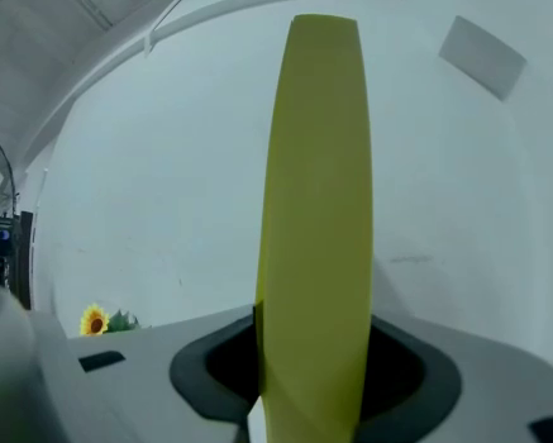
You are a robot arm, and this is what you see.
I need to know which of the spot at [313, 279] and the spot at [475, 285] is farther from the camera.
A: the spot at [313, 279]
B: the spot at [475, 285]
B: the spot at [475, 285]
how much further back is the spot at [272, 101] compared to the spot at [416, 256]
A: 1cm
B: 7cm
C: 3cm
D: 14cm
D: 14cm
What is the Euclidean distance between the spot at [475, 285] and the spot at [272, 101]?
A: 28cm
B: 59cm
B: 59cm
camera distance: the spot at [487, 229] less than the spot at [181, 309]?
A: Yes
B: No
A: Yes
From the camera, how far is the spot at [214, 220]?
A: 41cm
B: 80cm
A: 41cm
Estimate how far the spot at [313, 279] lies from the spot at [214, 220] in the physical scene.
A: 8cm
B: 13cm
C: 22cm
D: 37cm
D: 37cm
